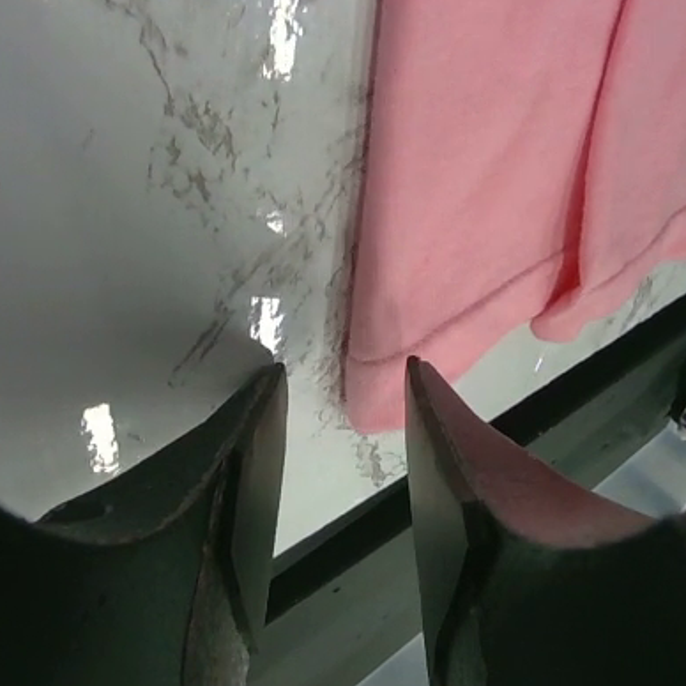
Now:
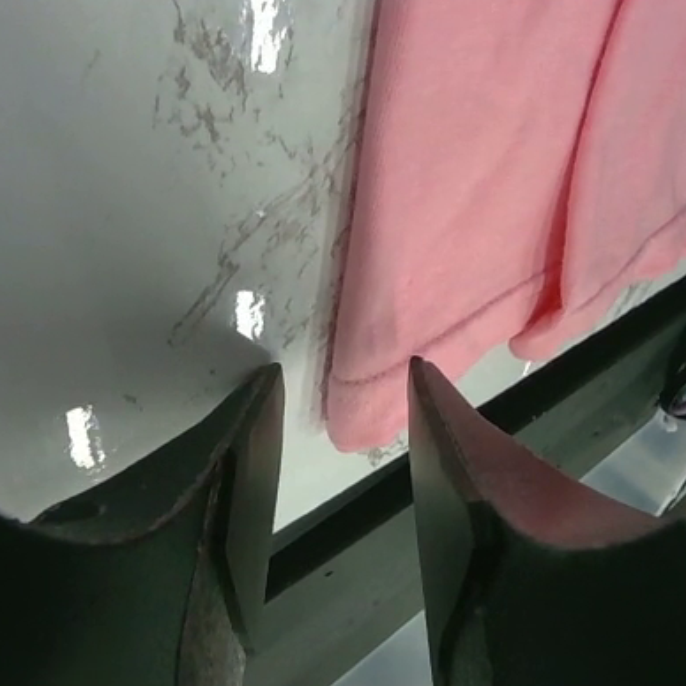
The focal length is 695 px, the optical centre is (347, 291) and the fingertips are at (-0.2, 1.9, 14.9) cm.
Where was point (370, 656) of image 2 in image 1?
[379, 669]
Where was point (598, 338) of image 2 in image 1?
[604, 354]
